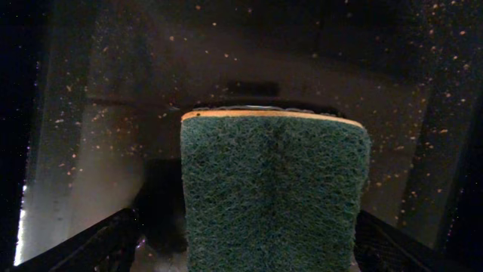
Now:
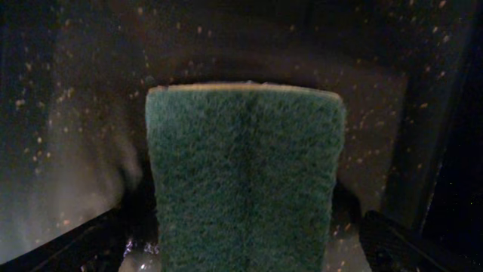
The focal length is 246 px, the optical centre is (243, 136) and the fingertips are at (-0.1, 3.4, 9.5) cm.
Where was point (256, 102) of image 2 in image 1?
[284, 130]
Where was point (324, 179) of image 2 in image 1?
[348, 206]
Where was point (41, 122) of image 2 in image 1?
[76, 139]
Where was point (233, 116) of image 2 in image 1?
[261, 143]
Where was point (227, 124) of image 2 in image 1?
[255, 151]
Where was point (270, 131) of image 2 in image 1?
[296, 159]
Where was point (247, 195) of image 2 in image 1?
[271, 218]
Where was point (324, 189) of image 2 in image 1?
[348, 216]
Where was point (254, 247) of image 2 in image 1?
[276, 269]
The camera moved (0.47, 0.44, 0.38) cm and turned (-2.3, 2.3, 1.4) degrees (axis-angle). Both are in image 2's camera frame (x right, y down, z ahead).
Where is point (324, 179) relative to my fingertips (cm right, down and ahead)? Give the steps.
In image 1: (348, 206)
Lens distortion: small, but the point shifts too little to triangulate reliably
Estimated depth ≈ 7.8 cm
Right of the camera = (x − centre x) × depth / focal length = (324 − 243) × 7.8 / 246 = 2.6 cm
Down from the camera = (y − centre y) × depth / focal length = (179 − 136) × 7.8 / 246 = 1.4 cm
From the fingertips = (right, down, depth) − fingertips = (2.6, 1.4, 7.8) − (-0.1, 3.4, 9.5) = (2.7, -2.0, -1.7) cm
Is that point where the fingertips would close? no
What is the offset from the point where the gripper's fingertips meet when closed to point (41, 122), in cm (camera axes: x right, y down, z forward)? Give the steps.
In image 1: (76, 139)
Lens distortion: small
With the camera's turn undone = (76, 139) rotated by (2.3, -2.3, -1.4) degrees = (61, 133)
Disparity in x = 61 − 41 = 20 px
Pixels from centre = 61 − 243 = -182 px
Depth = (focal length × move right − pixels from centre × move ahead) / disparity = (246 × 0.47 − (-182) × 0.38) / 20 = (115.62 − (-69.16)) / 20 = 184.78 / 20 = 9.2 cm
Right of the camera = (x − centre x) × depth / focal length = (41 − 243) × 9.2 / 246 = -7.6 cm
Down from the camera = (y − centre y) × depth / focal length = (122 − 136) × 9.2 / 246 = -0.5 cm
From the fingertips = (right, down, depth) − fingertips = (-7.6, -0.5, 9.2) − (-0.1, 3.4, 9.5) = (-7.5, -3.9, -0.3) cm
Is that point where the fingertips would close? no
